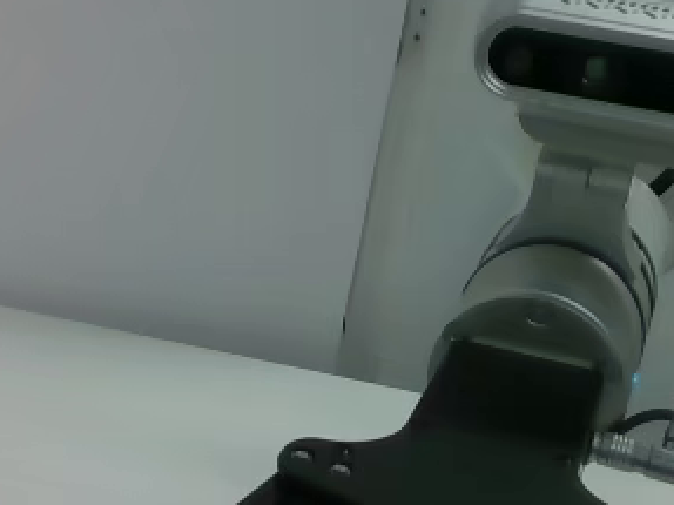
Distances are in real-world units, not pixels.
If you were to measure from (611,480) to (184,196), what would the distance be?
0.29 metres

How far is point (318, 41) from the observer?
0.80 meters

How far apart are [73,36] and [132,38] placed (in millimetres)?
32

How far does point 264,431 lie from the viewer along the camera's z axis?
2.311 ft

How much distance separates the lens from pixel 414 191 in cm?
83.3

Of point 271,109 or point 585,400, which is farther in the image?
point 271,109

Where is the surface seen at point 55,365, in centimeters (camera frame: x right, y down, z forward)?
(-14.6, 5.9, 74.2)

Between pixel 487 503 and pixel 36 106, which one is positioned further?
pixel 36 106

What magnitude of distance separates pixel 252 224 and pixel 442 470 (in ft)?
1.68

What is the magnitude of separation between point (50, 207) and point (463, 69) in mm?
248

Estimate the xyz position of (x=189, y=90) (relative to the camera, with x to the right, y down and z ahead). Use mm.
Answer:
(-82, -90, 804)

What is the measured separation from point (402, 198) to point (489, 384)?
1.603 feet

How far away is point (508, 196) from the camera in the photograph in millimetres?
839

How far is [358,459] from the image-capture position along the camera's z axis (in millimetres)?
322

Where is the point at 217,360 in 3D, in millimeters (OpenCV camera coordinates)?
(-67, 61, 799)

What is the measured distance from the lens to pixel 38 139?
0.81 metres

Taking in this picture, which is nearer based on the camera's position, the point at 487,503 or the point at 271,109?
the point at 487,503

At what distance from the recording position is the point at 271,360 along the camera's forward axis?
0.84m

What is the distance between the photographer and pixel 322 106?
0.81 m

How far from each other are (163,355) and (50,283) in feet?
0.29

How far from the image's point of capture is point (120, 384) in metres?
0.73
